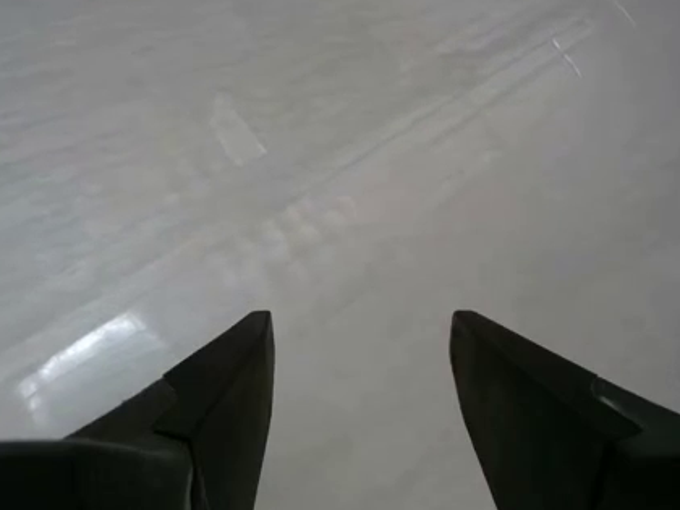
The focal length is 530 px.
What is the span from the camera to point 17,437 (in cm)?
17.8

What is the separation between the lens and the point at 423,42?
314mm

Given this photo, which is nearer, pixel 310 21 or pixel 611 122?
pixel 310 21

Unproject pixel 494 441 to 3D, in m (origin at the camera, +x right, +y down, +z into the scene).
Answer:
(0.025, 0.030, 0.087)

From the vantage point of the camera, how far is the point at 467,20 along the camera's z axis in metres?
0.34

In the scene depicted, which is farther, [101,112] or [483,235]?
[483,235]

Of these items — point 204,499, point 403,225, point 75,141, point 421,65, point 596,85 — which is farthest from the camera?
point 596,85

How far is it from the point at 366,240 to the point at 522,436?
0.585 feet

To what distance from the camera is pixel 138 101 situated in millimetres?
231

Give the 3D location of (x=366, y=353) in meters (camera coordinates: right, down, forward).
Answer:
(0.011, 0.044, 0.234)

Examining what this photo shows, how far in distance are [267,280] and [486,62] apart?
20.7 cm

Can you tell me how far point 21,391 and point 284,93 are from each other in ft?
0.58

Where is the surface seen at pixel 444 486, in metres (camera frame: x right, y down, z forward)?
(0.044, 0.099, 0.228)

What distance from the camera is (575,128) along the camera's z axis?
1.113 ft

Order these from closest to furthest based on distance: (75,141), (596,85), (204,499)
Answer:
(204,499), (75,141), (596,85)

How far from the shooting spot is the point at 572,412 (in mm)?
66

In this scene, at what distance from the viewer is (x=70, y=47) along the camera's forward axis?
22.7 centimetres

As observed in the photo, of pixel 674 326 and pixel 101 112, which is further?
pixel 674 326

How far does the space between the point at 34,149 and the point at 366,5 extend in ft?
0.66

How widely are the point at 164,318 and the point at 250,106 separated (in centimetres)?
11.2

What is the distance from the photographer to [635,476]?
0.181 feet

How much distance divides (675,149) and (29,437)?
0.42 meters

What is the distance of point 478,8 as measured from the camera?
1.133 feet
